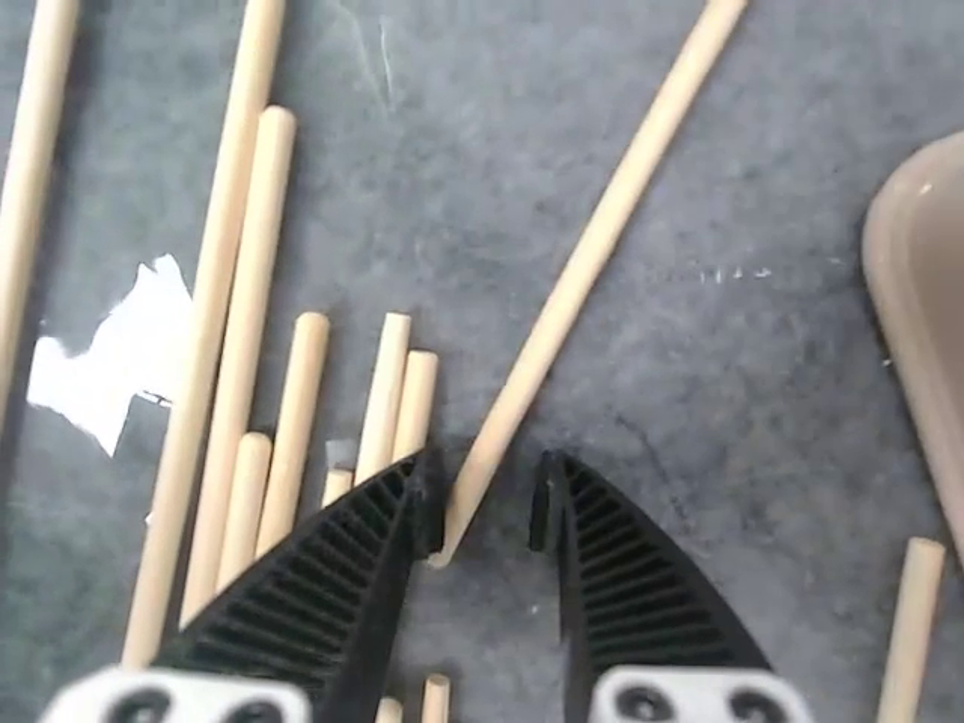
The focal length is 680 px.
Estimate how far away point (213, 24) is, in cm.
11.7
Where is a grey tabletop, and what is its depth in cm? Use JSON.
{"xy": [708, 392], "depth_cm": 12.3}
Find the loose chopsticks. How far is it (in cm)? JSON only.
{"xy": [228, 317], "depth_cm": 11.9}
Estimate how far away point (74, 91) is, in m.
0.118
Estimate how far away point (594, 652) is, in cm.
8.3
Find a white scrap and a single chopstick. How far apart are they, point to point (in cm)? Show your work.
White scrap: pixel (106, 369), depth ≈ 12.2 cm
Single chopstick: pixel (580, 277), depth ≈ 11.9 cm
Offset across the image ≈ 8.6 cm
Depth offset = 12.2 - 11.9 = 0.3 cm
Distance = √(offset across the image² + depth offset²) = √(8.6² + 0.3²) = 8.6 cm
